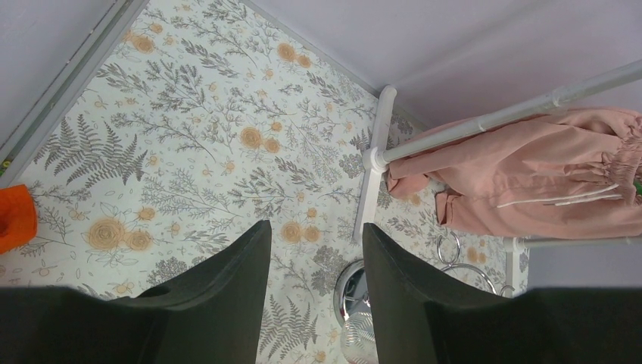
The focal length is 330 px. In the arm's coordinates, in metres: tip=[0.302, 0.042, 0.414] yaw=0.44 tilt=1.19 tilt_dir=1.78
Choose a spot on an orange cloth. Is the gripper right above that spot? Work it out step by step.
Orange cloth: pixel (19, 218)
Going straight down, the gripper lands at: (185, 256)
Error right in the image ~ -0.196 m
Error up in the image ~ 0.040 m
Image right, in the arm's axes = (cos(yaw), sin(yaw)) = (cos(0.44), sin(0.44)) = (0.905, 0.426)
Image up, in the arm's axes = (-sin(yaw), cos(yaw)) = (-0.426, 0.905)
Move = error right * image right + error up * image up = -0.196 * (0.905, 0.426) + 0.040 * (-0.426, 0.905) = (-0.194, -0.047) m
Target = tip + move = (0.302, 0.042) + (-0.194, -0.047) = (0.108, -0.005) m
Distance to move = sqrt((-0.194)**2 + (-0.047)**2) = 0.200 m
Lined up (within 0.02 m)? 0.200 >= 0.02, so no
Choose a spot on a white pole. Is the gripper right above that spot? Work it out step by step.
White pole: pixel (627, 73)
Going straight down, the gripper lands at: (185, 256)
Error right in the image ~ 0.367 m
Error up in the image ~ 0.188 m
Image right, in the arm's axes = (cos(yaw), sin(yaw)) = (cos(0.44), sin(0.44)) = (0.905, 0.426)
Image up, in the arm's axes = (-sin(yaw), cos(yaw)) = (-0.426, 0.905)
Move = error right * image right + error up * image up = 0.367 * (0.905, 0.426) + 0.188 * (-0.426, 0.905) = (0.252, 0.326) m
Target = tip + move = (0.302, 0.042) + (0.252, 0.326) = (0.554, 0.368) m
Distance to move = sqrt(0.252**2 + 0.326**2) = 0.412 m
Lined up (within 0.02 m)? 0.412 >= 0.02, so no
